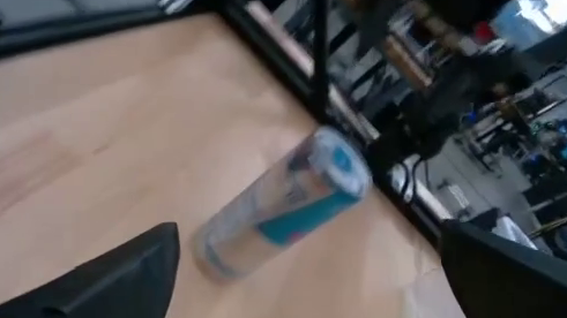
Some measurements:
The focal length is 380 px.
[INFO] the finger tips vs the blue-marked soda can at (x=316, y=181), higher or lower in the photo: lower
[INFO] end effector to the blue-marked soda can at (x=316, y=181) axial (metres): 0.111
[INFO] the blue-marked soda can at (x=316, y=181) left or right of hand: right
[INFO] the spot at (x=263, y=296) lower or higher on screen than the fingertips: lower
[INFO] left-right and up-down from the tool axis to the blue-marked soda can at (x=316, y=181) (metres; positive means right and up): [0.016, -0.024]
